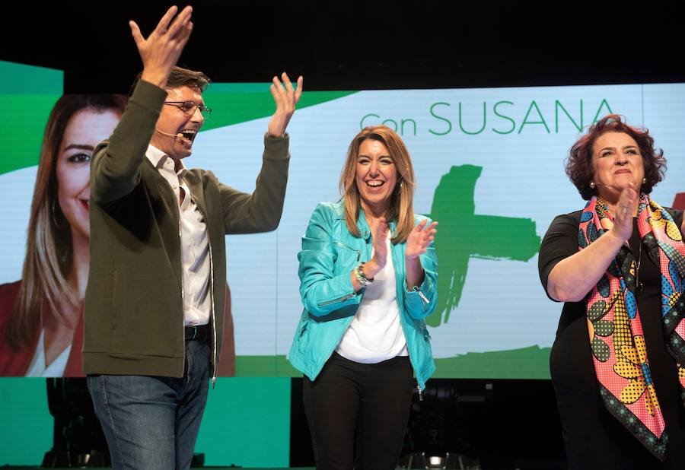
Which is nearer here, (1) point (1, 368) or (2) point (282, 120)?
(2) point (282, 120)

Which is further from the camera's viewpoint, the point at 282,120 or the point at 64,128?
the point at 64,128

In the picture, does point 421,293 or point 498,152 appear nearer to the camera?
point 421,293

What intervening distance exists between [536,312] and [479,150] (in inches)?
40.7

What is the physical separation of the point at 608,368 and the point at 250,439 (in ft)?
9.72

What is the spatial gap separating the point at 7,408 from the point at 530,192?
3.48m

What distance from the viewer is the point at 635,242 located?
2.06 metres

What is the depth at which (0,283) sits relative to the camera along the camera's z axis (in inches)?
177

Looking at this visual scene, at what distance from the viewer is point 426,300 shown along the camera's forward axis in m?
2.23

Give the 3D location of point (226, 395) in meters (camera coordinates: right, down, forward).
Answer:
(-0.72, 0.99, 4.46)

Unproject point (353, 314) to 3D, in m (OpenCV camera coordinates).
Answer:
(0.03, 0.24, 2.18)

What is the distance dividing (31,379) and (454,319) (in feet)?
8.66

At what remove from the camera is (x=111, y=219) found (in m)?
1.66

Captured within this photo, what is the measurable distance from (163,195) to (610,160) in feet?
4.28

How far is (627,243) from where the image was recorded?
6.73ft

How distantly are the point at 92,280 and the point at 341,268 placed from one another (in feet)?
2.79

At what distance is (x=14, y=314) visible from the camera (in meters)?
4.44

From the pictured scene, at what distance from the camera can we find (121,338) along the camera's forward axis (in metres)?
1.64

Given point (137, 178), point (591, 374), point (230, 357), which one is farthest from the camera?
point (230, 357)

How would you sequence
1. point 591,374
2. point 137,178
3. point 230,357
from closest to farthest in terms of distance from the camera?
1. point 137,178
2. point 591,374
3. point 230,357

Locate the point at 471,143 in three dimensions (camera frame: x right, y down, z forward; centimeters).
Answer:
(78, -56, 438)

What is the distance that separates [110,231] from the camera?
1659mm

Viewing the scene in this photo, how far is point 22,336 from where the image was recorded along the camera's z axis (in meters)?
4.41
